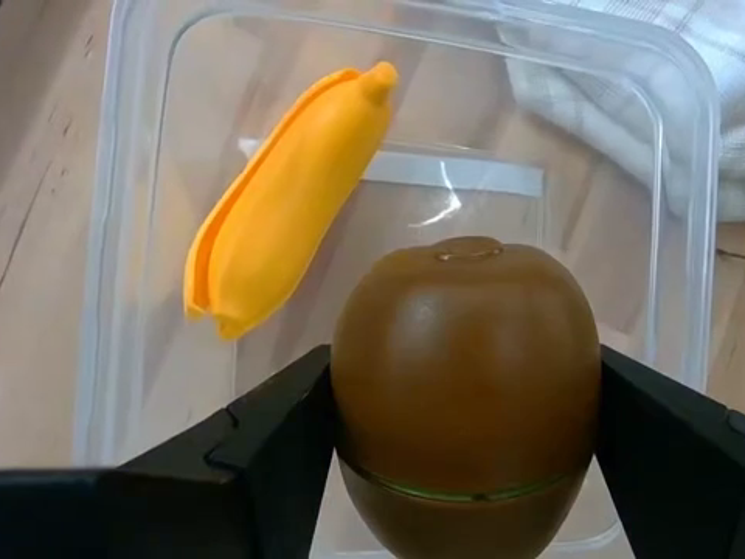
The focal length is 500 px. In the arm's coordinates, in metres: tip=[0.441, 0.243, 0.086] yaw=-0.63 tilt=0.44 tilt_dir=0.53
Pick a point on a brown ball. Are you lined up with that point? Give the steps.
Brown ball: at (467, 348)
Spot straight below the gripper: (470, 371)
Error right in the picture ≈ -0.009 m
Error up in the picture ≈ 0.007 m
Picture right, in the arm's axes = (cos(yaw), sin(yaw)) = (cos(-0.63), sin(-0.63)) = (0.808, -0.589)
Picture up, in the arm's axes = (-sin(yaw), cos(yaw)) = (0.589, 0.808)
Move = error right * picture right + error up * picture up = -0.009 * (0.808, -0.589) + 0.007 * (0.589, 0.808) = (-0.003, 0.011) m
Target = tip + move = (0.441, 0.243) + (-0.003, 0.011) = (0.438, 0.254) m
Length of the move = sqrt((-0.003)^2 + 0.011^2) = 0.011 m
Lined up (within 0.02 m)? 0.011 < 0.02, so yes
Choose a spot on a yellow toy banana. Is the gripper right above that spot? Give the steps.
Yellow toy banana: at (267, 224)
Spot straight below the gripper: (470, 371)
Error right in the picture ≈ -0.050 m
Error up in the picture ≈ 0.040 m
Picture right, in the arm's axes = (cos(yaw), sin(yaw)) = (cos(-0.63), sin(-0.63)) = (0.808, -0.589)
Picture up, in the arm's axes = (-sin(yaw), cos(yaw)) = (0.589, 0.808)
Move = error right * picture right + error up * picture up = -0.050 * (0.808, -0.589) + 0.040 * (0.589, 0.808) = (-0.017, 0.062) m
Target = tip + move = (0.441, 0.243) + (-0.017, 0.062) = (0.424, 0.305) m
Length of the move = sqrt((-0.017)^2 + 0.062^2) = 0.064 m
Lined up (within 0.02 m)? 0.064 >= 0.02, so no
